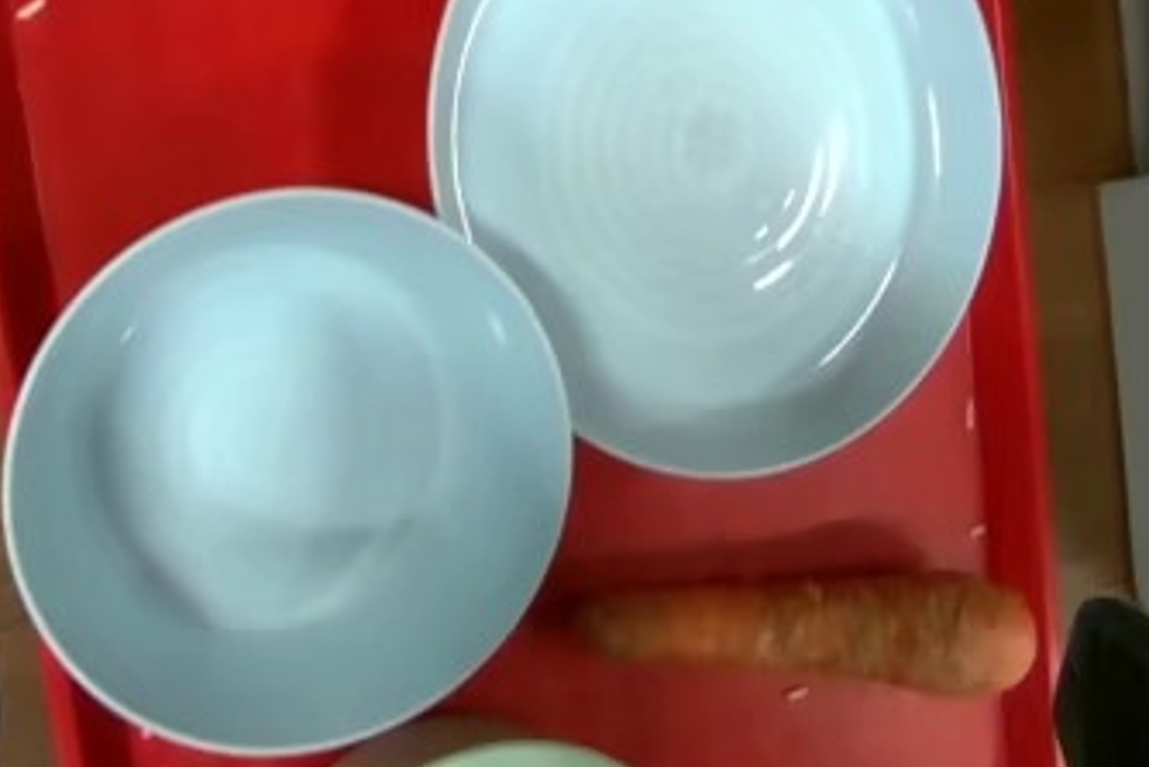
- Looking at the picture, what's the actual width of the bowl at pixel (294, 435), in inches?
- about 4.6 in
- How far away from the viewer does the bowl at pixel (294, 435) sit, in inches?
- about 10.9 in
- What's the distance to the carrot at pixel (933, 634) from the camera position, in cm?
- about 32.1 cm
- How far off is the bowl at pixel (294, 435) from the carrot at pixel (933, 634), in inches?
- about 7.5 in
